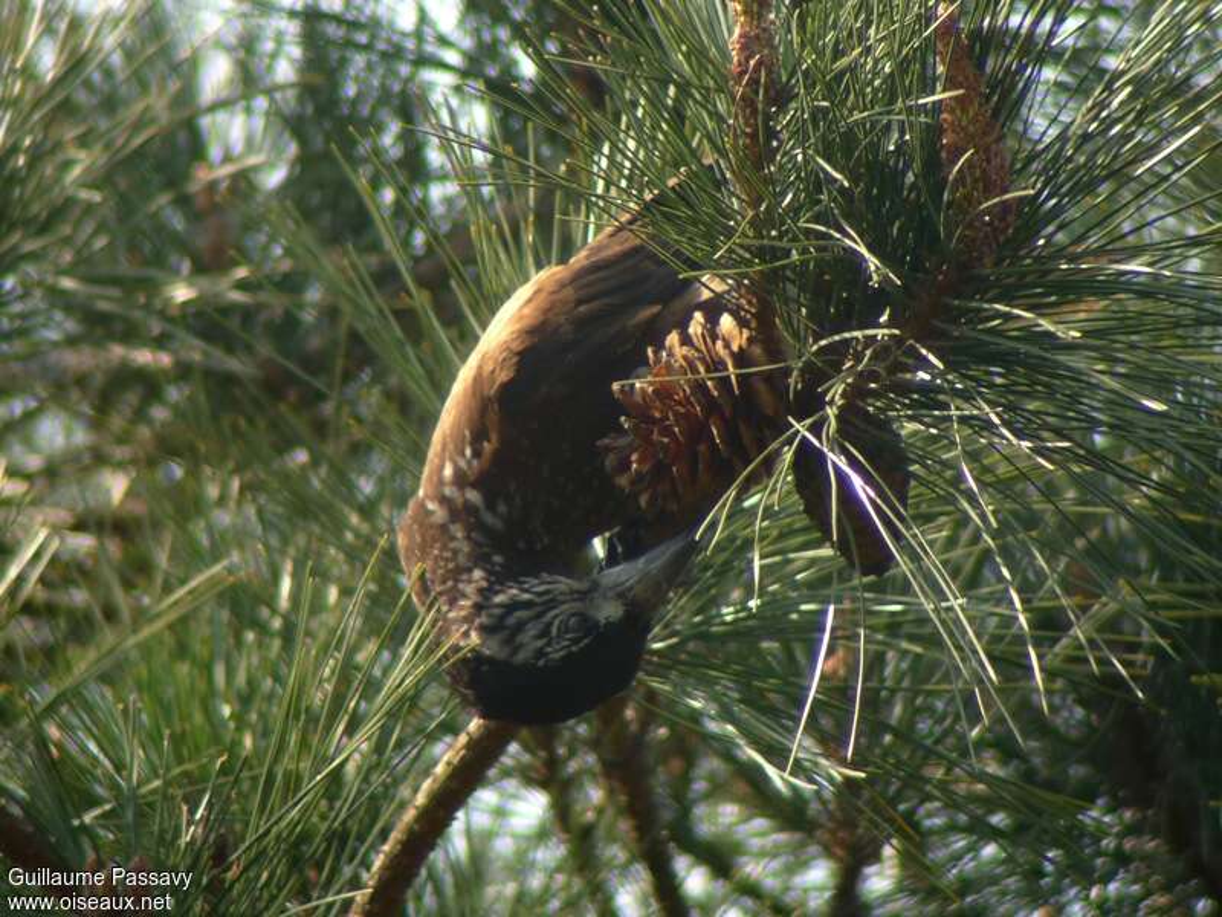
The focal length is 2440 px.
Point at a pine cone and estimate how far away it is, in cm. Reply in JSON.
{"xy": [694, 416], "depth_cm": 78.9}
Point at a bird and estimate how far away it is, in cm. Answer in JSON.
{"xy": [549, 485], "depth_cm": 88.3}
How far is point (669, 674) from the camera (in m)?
0.90
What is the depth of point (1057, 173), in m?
0.72
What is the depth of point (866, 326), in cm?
75.2
